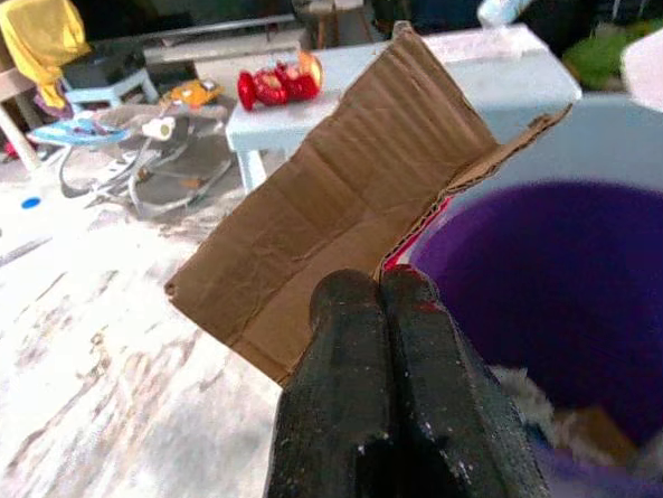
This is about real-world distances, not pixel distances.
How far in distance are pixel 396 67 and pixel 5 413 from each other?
123.0 cm

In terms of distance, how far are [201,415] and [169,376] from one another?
14.5cm

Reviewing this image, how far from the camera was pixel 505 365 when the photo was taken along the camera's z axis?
0.529 metres

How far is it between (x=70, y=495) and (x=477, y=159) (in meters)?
1.023

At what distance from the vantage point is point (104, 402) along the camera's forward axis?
100.8cm

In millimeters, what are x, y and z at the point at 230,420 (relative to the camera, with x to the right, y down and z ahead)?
(-207, 352, 933)

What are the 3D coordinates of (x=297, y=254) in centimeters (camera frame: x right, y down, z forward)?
(-1.1, 0.2, 14.6)

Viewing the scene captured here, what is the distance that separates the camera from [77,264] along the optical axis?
4.612ft

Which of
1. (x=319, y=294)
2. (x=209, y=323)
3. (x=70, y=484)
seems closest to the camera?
(x=319, y=294)

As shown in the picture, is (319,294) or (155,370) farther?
(155,370)

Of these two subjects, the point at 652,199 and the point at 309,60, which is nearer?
the point at 652,199

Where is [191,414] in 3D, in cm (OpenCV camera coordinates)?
(-29.4, 34.8, 95.5)

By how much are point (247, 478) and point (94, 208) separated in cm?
120.0

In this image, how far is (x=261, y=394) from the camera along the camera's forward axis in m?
0.969

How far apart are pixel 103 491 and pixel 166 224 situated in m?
0.843

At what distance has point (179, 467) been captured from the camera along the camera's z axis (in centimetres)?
87.2

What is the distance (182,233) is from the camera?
1447 mm

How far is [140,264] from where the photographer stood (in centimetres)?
136.2

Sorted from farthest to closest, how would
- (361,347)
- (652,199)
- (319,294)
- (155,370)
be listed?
1. (155,370)
2. (652,199)
3. (319,294)
4. (361,347)

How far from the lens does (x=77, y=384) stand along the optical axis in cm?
105.5

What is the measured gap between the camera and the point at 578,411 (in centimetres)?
51.6

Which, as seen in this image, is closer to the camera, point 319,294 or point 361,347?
point 361,347

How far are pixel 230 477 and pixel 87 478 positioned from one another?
287 mm
